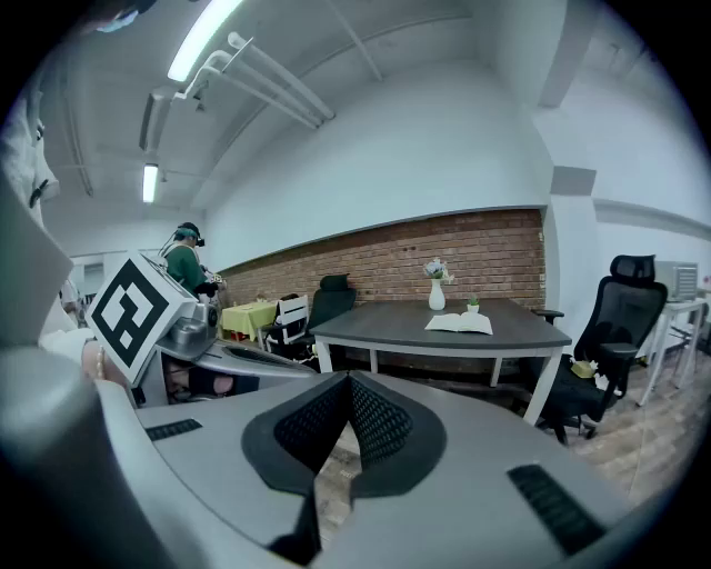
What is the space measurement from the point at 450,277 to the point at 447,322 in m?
0.356

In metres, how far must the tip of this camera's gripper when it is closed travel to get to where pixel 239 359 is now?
0.079

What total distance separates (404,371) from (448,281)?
1.025 meters

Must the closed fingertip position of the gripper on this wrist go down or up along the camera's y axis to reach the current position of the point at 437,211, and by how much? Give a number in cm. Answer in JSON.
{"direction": "up", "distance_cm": 63.6}

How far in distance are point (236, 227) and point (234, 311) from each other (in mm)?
1655

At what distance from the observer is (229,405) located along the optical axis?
0.056 metres

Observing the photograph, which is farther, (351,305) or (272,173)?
(272,173)

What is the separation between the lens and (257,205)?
2128 mm

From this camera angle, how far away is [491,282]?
109.7cm

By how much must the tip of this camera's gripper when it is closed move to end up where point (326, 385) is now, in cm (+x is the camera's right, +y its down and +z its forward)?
(-0.8, 0.4, -1.6)

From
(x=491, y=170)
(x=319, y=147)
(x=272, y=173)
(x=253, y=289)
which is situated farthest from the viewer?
(x=253, y=289)

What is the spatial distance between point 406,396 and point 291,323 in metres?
1.747

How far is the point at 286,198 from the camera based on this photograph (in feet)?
5.996

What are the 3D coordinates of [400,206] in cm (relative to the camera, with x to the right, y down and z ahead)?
(39.0, -66.9, 124.8)

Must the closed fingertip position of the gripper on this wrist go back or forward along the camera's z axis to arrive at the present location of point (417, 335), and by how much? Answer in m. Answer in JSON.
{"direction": "forward", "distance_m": 0.596}

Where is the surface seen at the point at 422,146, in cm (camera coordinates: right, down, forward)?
(57.5, -116.6, 106.5)

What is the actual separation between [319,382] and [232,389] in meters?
0.064

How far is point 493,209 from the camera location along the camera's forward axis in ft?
3.129

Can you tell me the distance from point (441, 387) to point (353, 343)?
3.561ft

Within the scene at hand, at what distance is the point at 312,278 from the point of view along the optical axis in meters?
1.955

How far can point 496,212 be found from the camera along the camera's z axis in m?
1.005

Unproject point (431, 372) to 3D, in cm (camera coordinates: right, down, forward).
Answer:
(74.5, 79.0, 139.4)

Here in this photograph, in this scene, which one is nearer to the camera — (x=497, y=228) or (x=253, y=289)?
(x=497, y=228)

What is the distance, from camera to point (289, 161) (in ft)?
5.684

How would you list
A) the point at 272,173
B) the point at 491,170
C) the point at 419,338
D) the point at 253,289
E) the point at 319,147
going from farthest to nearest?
1. the point at 253,289
2. the point at 272,173
3. the point at 319,147
4. the point at 491,170
5. the point at 419,338

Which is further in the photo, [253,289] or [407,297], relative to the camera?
[253,289]

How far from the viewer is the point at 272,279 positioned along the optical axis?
2338mm
